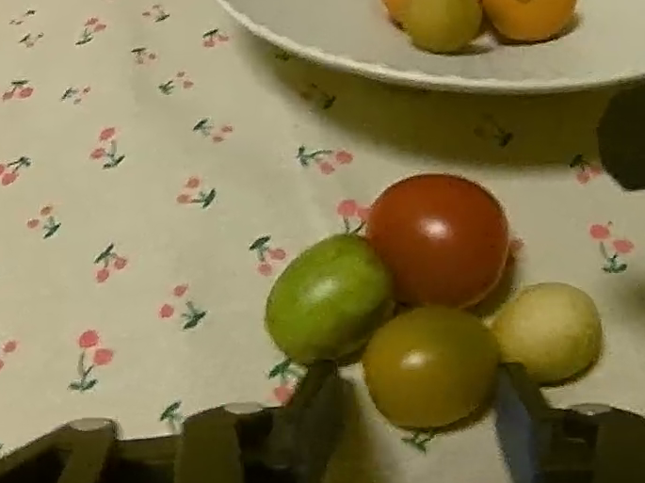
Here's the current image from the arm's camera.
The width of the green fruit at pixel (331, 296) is 3.2 cm.
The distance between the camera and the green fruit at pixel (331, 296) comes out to 16.1 cm.
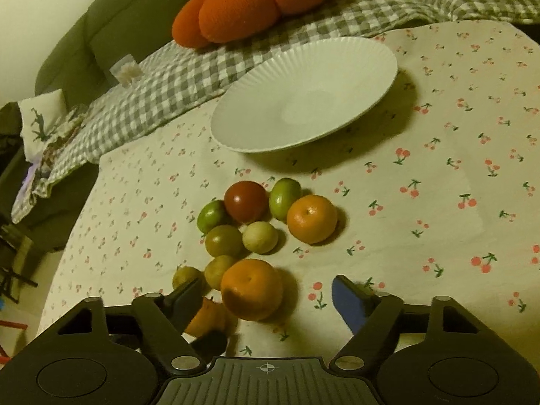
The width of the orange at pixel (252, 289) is 4.0 cm.
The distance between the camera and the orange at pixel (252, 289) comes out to 16.6 cm.
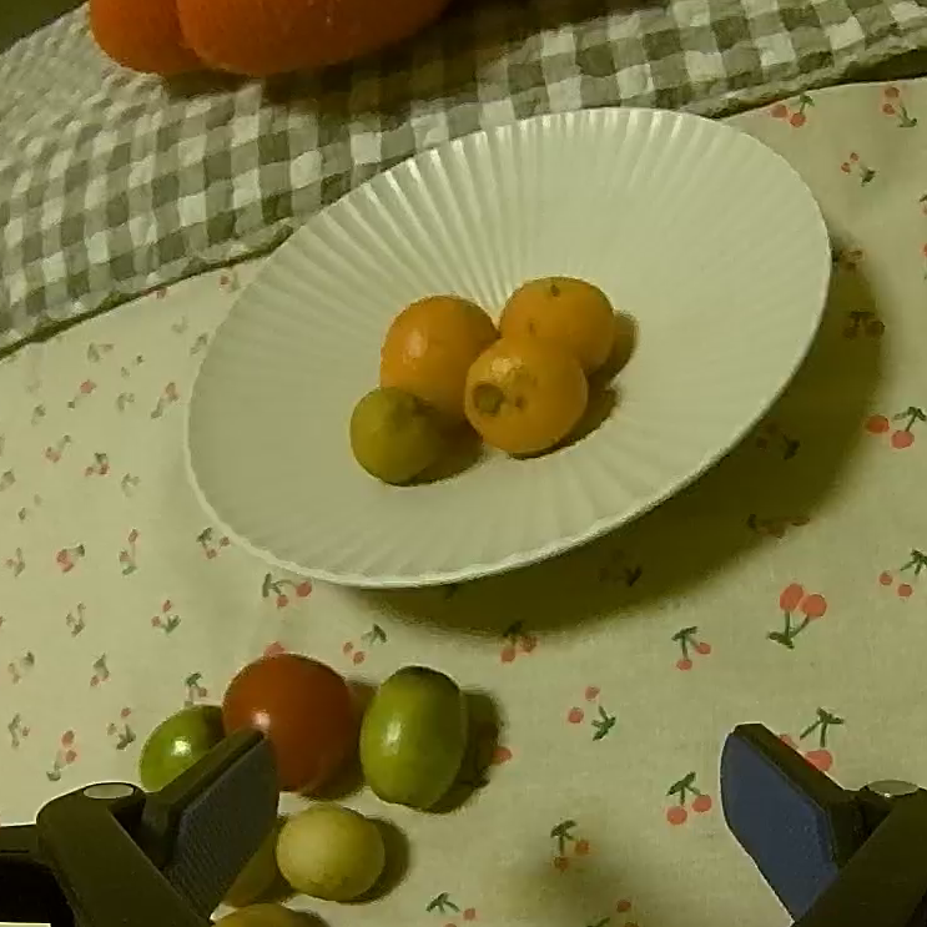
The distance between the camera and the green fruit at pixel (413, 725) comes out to 21.9 cm.
